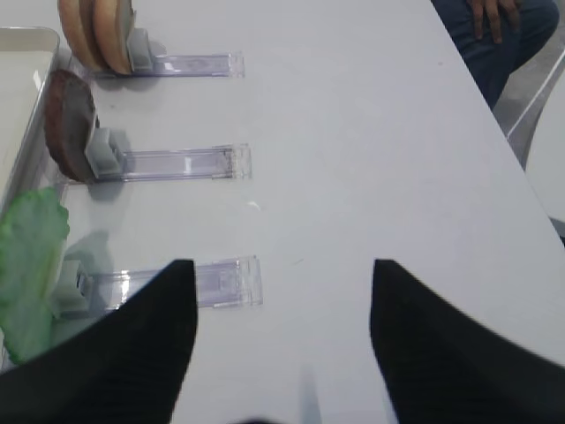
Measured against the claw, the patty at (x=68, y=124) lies left.
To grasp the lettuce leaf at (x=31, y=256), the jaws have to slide left.
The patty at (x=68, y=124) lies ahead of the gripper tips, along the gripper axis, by 223 millimeters.
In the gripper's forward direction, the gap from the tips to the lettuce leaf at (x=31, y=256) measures 130 millimeters.
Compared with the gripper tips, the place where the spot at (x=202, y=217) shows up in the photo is higher.
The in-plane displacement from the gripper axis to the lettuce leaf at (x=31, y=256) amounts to 153 millimeters to the left and 62 millimeters down.
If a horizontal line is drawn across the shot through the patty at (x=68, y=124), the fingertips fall below it.
